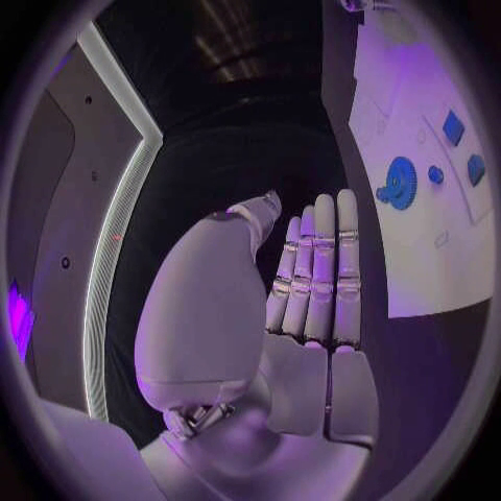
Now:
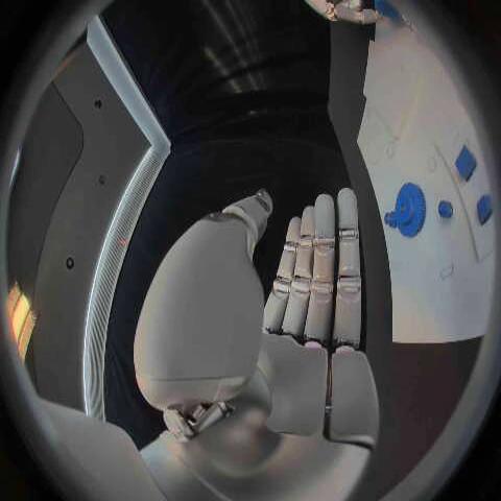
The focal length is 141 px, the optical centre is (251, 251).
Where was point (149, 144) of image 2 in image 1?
[141, 137]
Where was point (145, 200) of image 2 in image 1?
[138, 194]
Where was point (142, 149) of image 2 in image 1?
[134, 143]
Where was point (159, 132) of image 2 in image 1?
[150, 124]
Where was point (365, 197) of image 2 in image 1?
[358, 178]
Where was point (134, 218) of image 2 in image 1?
[128, 213]
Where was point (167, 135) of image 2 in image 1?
[159, 126]
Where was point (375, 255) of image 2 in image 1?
[368, 233]
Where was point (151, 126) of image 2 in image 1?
[143, 119]
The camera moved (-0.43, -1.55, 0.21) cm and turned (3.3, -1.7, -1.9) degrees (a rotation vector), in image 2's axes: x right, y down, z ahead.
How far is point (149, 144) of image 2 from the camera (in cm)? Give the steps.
Same point in image 1: (141, 137)
Lens distortion: too large to triangulate
Depth ≈ 115.5 cm
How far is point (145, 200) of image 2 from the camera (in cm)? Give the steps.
Same point in image 1: (138, 194)
Lens distortion: too large to triangulate
Depth ≈ 117.6 cm
